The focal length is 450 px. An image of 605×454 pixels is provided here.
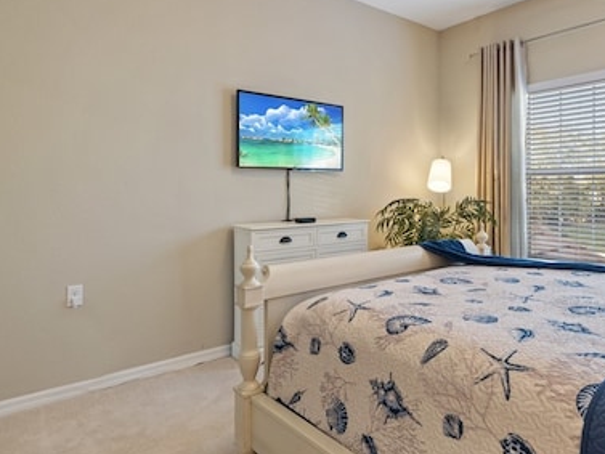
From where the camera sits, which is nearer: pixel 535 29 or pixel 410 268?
pixel 410 268

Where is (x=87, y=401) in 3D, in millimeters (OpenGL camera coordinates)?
(-1077, -888, -2596)

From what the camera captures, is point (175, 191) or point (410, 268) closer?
point (410, 268)

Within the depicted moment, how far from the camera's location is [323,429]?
146cm

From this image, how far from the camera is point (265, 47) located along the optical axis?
3.15 metres

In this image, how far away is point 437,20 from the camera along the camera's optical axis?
3868mm

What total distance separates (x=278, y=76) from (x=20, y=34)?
58.4 inches

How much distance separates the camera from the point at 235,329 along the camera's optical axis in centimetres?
315

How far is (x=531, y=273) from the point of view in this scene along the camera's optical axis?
6.35ft

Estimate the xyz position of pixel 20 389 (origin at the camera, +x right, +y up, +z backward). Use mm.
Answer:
(-1384, -797, -2574)

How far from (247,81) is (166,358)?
1.87 m

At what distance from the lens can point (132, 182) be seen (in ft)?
9.15

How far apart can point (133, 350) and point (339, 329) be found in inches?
72.2

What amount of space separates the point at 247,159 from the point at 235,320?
1082 mm

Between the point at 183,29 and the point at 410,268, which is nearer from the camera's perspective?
the point at 410,268

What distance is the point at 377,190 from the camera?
3.84 meters

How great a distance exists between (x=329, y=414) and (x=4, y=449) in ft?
5.11

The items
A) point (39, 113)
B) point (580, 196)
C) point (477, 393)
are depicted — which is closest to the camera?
point (477, 393)

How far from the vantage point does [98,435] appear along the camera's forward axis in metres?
2.24

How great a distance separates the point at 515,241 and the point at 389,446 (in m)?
2.75

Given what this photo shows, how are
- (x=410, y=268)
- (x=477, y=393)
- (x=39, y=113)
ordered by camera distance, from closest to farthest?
(x=477, y=393), (x=410, y=268), (x=39, y=113)

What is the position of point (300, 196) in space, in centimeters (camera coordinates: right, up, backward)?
(1, 24, -343)

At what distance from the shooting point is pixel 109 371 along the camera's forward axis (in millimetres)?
2807
